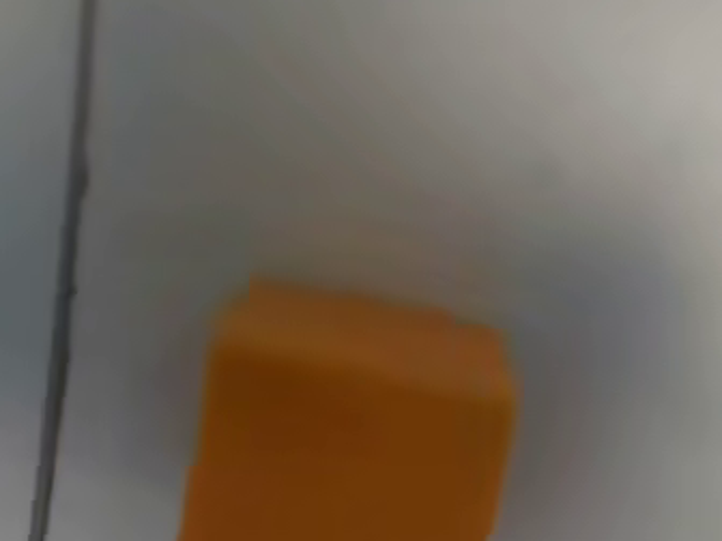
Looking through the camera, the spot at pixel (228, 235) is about 22.0cm away.
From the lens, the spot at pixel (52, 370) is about 22.9cm away.
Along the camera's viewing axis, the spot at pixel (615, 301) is 21.4cm out.
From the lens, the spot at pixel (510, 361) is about 22.0cm away.
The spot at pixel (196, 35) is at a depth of 20.9cm.
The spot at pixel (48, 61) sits 21.3cm from the camera.
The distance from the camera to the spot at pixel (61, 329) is 22.7cm.
